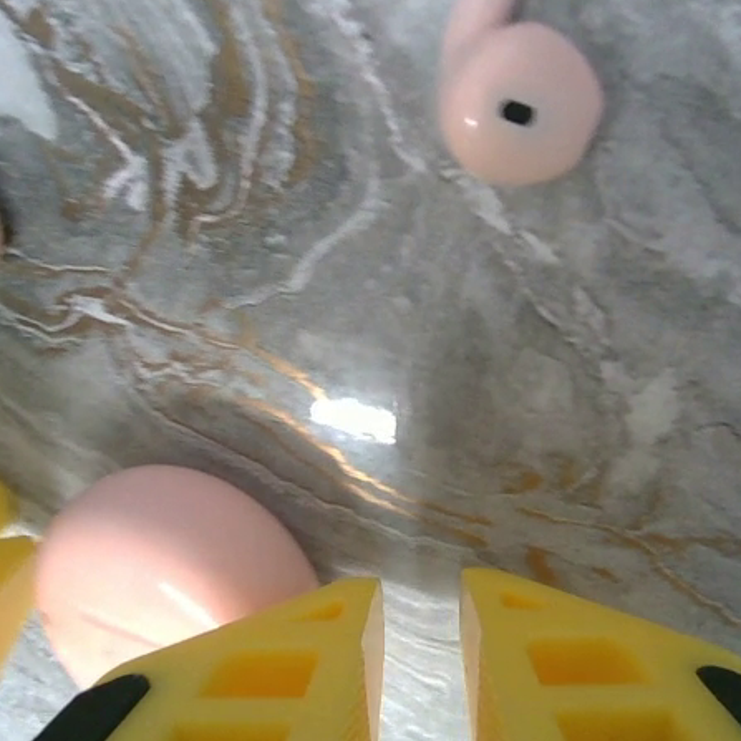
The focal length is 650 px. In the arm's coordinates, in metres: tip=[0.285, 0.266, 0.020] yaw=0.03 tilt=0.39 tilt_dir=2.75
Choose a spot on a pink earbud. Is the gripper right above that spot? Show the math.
Pink earbud: at (519, 90)
Going straight down, the gripper lands at: (432, 581)
Gap right in the picture ~ 0.013 m
Gap up in the picture ~ 0.068 m
Picture right, in the arm's axes = (cos(yaw), sin(yaw)) = (cos(0.03), sin(0.03)) = (1.000, 0.030)
Picture up, in the arm's axes = (-sin(yaw), cos(yaw)) = (-0.030, 1.000)
Move = gap right * picture right + gap up * picture up = 0.013 * (1.000, 0.030) + 0.068 * (-0.030, 1.000) = (0.011, 0.068) m
New position = tip + move = (0.285, 0.266) + (0.011, 0.068) = (0.296, 0.334) m
Length of the move = sqrt(0.011**2 + 0.068**2) = 0.069 m
Lined up (within 0.02 m)? 0.069 >= 0.02, so no
